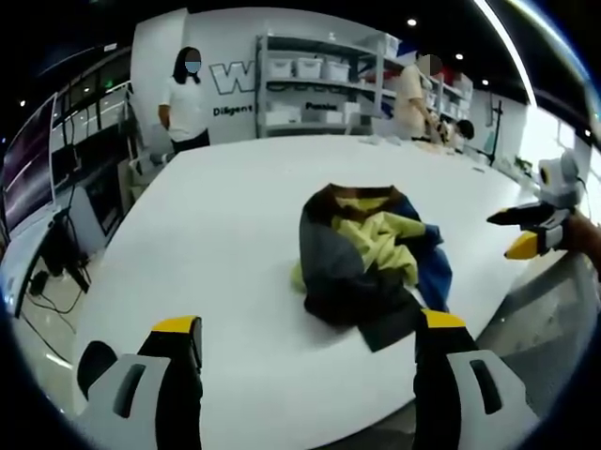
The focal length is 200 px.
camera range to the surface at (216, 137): 2286 mm
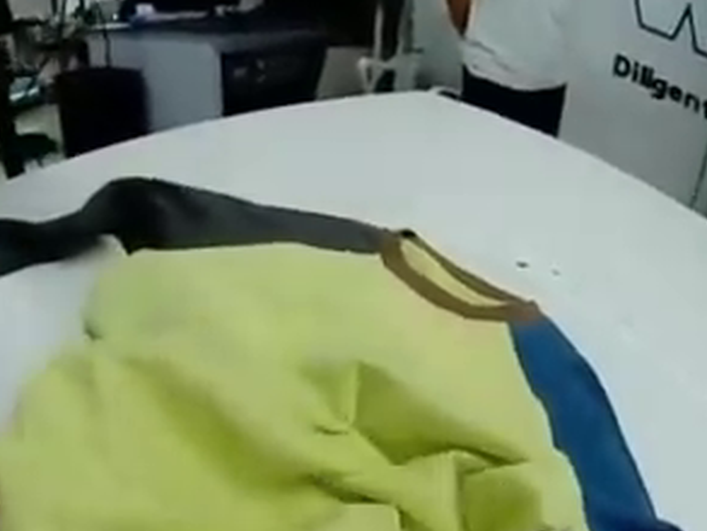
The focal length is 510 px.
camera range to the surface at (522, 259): 459 mm
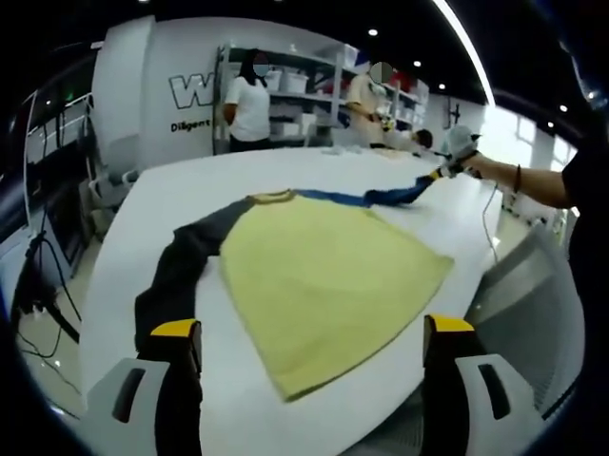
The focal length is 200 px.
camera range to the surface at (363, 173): 825 mm
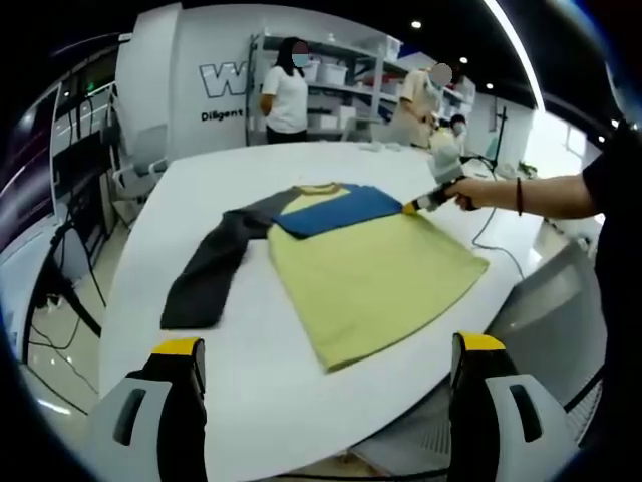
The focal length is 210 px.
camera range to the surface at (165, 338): 181 mm
